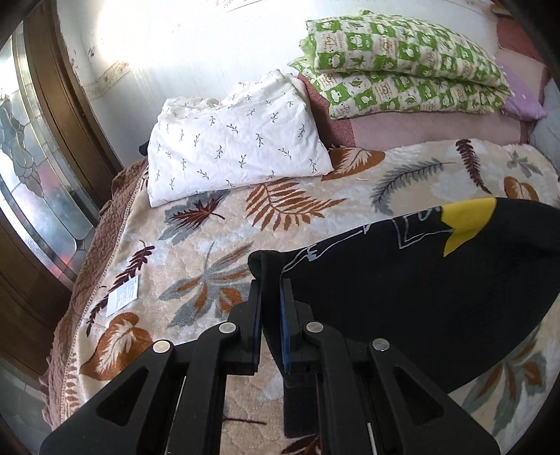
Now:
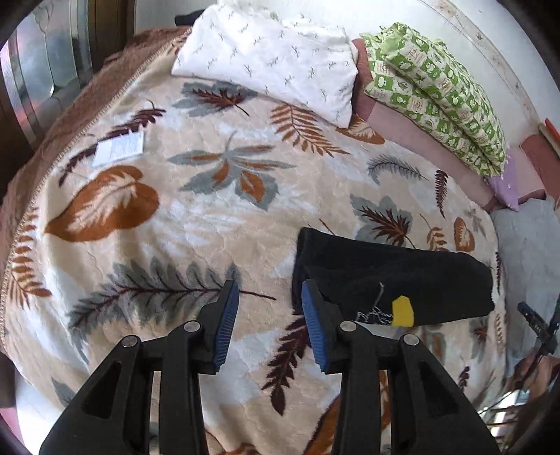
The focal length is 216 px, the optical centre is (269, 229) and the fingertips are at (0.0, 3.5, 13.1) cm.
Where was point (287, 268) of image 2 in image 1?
[277, 387]
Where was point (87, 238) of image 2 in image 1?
[108, 377]
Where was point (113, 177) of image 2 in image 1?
[117, 326]
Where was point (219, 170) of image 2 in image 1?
[199, 295]
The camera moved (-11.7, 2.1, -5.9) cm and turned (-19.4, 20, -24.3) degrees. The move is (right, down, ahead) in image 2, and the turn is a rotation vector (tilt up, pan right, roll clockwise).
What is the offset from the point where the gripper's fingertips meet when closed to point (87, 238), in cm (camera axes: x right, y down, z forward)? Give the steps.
Same point in image 1: (108, 377)
Lens distortion: too large to triangulate
Depth ≈ 17.5 cm
Right of the camera ≈ -20.0 cm
Down from the camera ≈ 0.9 cm
From the fingertips = (right, down, depth) − fingertips = (-20.0, 0.9, 17.5) − (0.0, 3.5, 13.1) = (-20.0, -2.6, 4.4) cm
Would the fingertips close on that exact spot? no
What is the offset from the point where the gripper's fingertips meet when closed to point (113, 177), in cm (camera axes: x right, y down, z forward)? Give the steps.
Same point in image 1: (117, 326)
Lens distortion: too large to triangulate
Depth ≈ 21.5 cm
Right of the camera ≈ -19.7 cm
Down from the camera ≈ -6.5 cm
From the fingertips = (right, down, depth) − fingertips = (-19.7, -6.5, 21.5) − (0.0, 3.5, 13.1) = (-19.7, -10.0, 8.4) cm
Would the fingertips close on that exact spot? no
